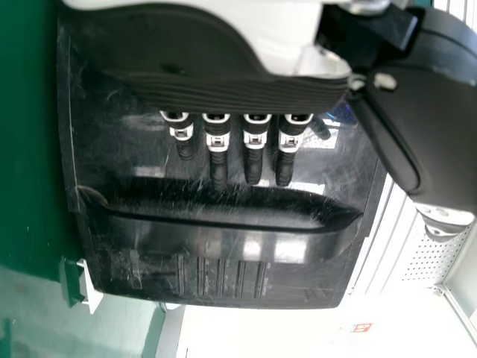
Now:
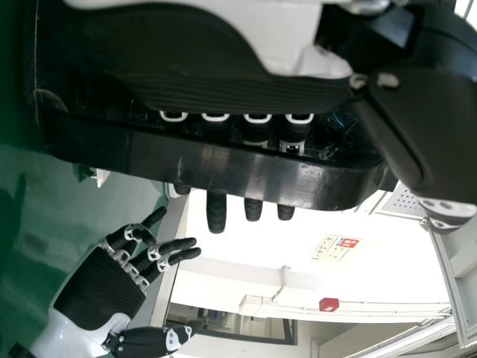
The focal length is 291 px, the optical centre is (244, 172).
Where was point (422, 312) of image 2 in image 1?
out of view
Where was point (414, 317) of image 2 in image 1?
out of view
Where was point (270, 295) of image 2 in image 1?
out of view
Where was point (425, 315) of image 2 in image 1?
out of view
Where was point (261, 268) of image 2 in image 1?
out of view
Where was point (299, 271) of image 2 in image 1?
out of view
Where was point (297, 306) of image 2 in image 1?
out of view
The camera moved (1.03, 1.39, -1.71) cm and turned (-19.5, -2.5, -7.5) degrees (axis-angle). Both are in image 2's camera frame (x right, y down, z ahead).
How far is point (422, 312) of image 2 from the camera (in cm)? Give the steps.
Match in image 1: out of view, so can't triangulate
Depth by eye ≈ 123.1 cm
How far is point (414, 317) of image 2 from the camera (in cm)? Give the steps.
Match in image 1: out of view, so can't triangulate
Depth by eye ≈ 123.6 cm
